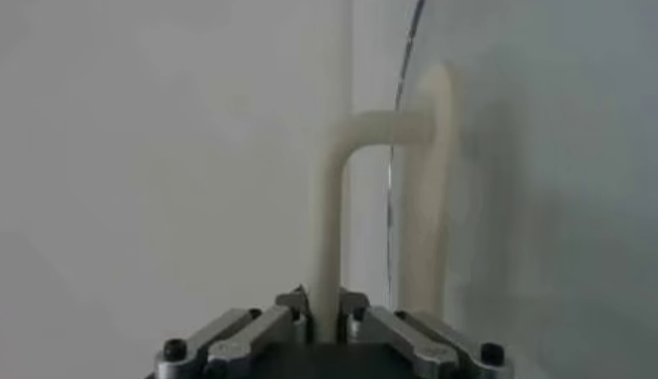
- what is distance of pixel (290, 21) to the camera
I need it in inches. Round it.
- 18 inches or so.
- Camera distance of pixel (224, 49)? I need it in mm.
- It's 461 millimetres away.
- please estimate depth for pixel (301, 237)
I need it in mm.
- Pixel (301, 237) sits about 515 millimetres away.
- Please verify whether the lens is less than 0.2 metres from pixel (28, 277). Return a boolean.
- false
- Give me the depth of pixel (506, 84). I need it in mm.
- Roughly 176 millimetres from the viewpoint.
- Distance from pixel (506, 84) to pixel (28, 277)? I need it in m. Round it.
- About 0.52 metres, straight-line.
